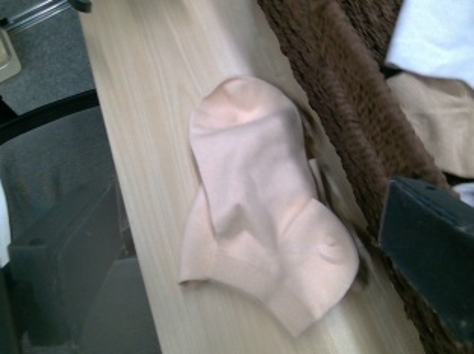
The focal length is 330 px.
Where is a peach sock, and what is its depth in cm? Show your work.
Location: (268, 244)
Opposite edges: (266, 305), (281, 92)
Apparent size = √((281 − 266)² + (305 − 92)²) = 214 px
True size ≈ 15.4 cm
Depth = focal length × true size / apparent size = 330 × 15.4 / 214 = 23.7 cm
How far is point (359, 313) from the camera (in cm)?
20.3
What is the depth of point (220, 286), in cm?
22.5
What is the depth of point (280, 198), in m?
0.233
